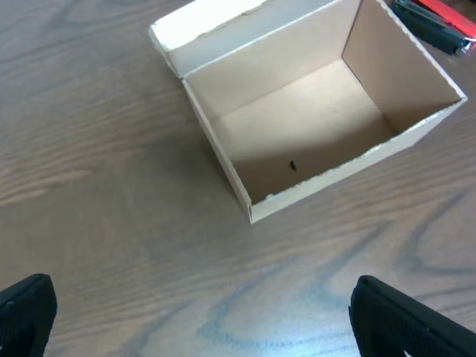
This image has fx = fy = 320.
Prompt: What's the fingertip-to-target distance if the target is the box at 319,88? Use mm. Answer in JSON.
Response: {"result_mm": 346}

